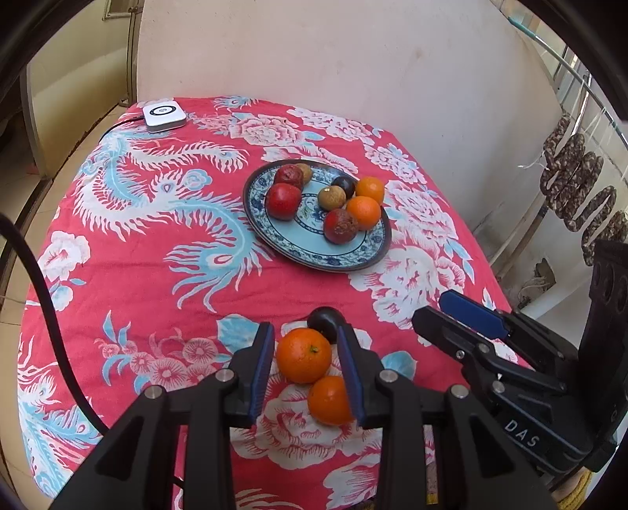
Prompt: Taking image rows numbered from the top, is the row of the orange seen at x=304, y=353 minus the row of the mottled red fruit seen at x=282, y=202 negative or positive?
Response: Positive

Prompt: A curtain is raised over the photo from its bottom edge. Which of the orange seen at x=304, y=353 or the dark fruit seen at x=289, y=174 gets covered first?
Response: The orange

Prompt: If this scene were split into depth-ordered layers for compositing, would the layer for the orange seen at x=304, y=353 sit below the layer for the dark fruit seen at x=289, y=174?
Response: No

